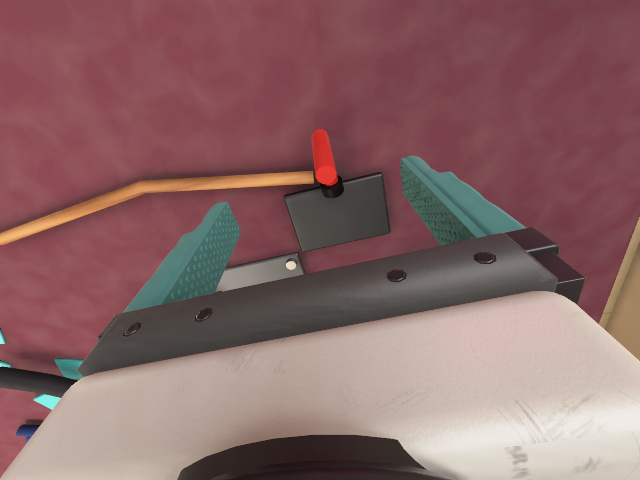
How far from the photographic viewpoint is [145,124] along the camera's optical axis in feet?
1.067

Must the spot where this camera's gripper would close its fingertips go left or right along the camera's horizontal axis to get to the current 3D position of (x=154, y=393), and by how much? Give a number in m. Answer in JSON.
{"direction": "left", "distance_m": 0.030}

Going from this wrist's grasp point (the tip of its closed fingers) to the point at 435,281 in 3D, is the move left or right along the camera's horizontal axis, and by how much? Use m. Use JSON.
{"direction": "right", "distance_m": 0.029}

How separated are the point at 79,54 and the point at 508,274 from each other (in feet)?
1.366

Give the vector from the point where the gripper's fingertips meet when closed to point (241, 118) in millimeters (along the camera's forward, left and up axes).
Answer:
(140, 87, 111)

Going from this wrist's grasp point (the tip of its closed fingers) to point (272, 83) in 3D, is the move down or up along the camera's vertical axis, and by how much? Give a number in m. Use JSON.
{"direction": "up", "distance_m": 0.142}

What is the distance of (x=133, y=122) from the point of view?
0.324 metres

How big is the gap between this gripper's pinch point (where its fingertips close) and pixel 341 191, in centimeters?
16.6

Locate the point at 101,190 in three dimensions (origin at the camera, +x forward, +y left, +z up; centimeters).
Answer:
(36.5, 28.2, 6.4)

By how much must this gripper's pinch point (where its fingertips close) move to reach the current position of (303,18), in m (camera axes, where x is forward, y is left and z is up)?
(0.094, 0.013, 0.190)

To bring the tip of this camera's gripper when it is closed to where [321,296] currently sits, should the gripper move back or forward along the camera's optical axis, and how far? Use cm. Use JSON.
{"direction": "back", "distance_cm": 11.5}

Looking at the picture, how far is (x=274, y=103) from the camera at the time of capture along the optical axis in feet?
1.038

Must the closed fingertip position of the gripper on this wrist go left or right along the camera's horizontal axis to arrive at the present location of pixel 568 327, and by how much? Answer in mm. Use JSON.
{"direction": "right", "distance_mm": 44}

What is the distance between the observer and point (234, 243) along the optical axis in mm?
180

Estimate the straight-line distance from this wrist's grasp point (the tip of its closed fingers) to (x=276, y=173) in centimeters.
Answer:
18.1

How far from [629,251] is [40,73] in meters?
2.054

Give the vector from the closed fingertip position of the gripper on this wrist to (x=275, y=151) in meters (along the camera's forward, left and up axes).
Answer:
(0.160, 0.051, 0.080)

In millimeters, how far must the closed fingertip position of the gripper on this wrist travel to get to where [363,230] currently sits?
216

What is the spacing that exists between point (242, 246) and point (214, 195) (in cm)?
8.3

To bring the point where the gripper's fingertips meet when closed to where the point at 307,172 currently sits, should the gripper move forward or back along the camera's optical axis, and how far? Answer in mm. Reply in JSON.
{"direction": "forward", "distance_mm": 163}
